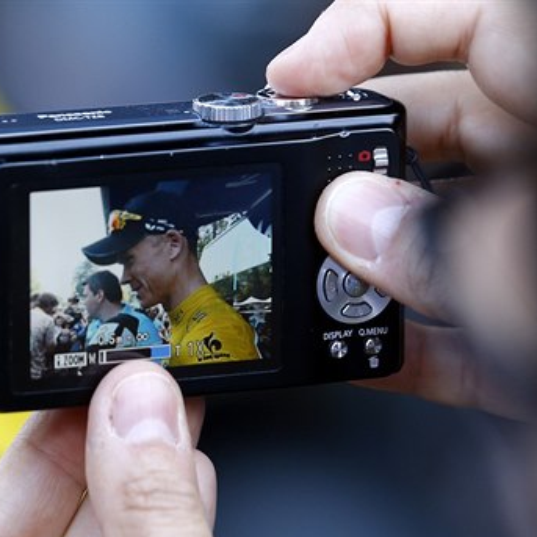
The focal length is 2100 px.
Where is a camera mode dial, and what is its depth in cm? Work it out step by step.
Position in the image: (227, 107)
Edge pixels: (191, 107), (262, 108)
Size in the image = sqrt((262 - 191)^2 + (108 - 107)^2) = 71 px
Real size ≈ 1.6 cm
Distance = focal length * real size / size in the image = 2100 * 1.6 / 71 = 47.3 cm
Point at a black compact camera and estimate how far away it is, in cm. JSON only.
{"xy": [157, 249], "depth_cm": 46.5}
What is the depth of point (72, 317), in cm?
46.2
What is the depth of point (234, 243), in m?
0.471
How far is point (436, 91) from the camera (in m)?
0.540
